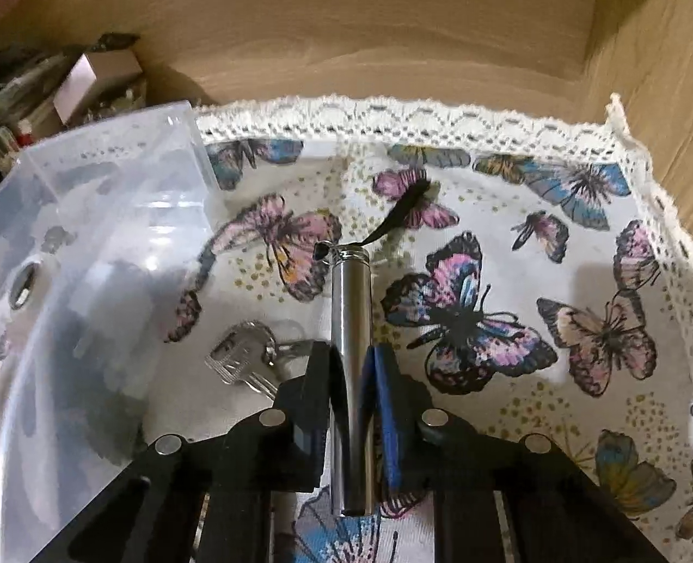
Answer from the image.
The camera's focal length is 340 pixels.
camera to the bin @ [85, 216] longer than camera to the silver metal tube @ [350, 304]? yes
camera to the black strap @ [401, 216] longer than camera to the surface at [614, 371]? yes
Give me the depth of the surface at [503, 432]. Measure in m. 0.114 m
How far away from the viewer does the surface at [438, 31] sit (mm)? 216 mm
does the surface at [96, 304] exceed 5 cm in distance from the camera yes
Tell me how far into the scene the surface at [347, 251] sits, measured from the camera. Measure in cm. 14.2 cm
